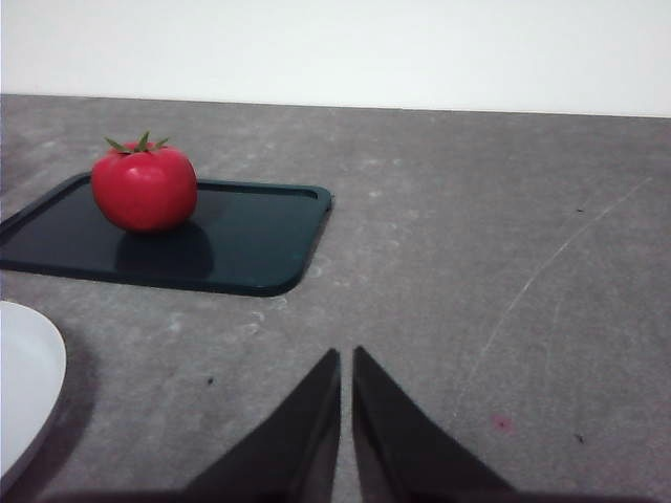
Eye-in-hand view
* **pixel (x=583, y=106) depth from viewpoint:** 65.6cm
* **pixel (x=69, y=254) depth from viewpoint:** 37.1cm
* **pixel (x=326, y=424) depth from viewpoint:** 9.2cm
